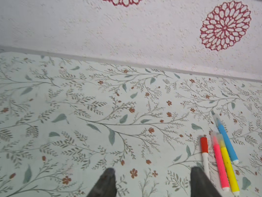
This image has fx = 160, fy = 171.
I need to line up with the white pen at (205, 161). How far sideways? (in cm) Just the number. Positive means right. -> 12.4
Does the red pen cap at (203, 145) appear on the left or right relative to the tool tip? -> right
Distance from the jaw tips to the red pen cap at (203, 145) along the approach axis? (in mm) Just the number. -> 244
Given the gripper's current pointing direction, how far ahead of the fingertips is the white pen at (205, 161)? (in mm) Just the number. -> 210
